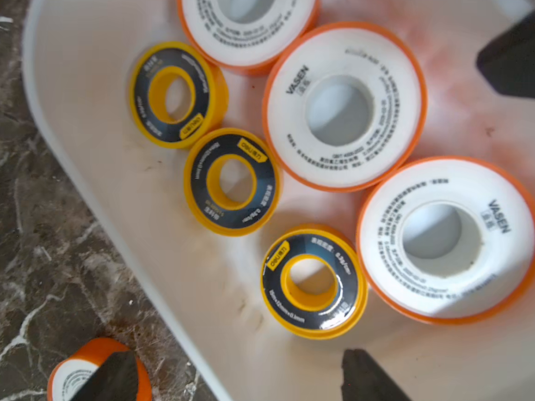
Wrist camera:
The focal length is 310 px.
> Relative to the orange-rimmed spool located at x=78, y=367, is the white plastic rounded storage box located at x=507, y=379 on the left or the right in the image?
Right.
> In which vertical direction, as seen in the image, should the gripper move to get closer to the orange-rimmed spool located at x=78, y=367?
Down.
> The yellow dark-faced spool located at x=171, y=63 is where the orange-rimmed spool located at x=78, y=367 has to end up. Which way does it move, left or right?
Right.
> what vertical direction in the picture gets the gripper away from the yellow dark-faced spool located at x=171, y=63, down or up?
Down.
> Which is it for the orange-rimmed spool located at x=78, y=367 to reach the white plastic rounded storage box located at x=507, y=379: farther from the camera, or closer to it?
Closer.
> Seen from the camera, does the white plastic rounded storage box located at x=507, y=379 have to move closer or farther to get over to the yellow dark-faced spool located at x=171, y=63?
Farther.
